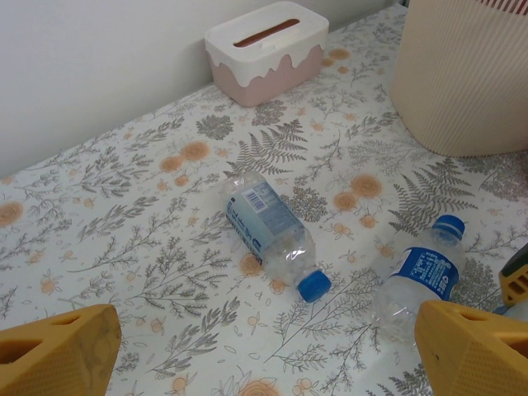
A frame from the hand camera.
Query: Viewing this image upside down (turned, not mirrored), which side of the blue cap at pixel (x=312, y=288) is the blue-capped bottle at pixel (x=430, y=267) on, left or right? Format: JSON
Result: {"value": "left"}
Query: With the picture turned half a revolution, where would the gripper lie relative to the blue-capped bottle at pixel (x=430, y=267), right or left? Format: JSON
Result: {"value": "right"}
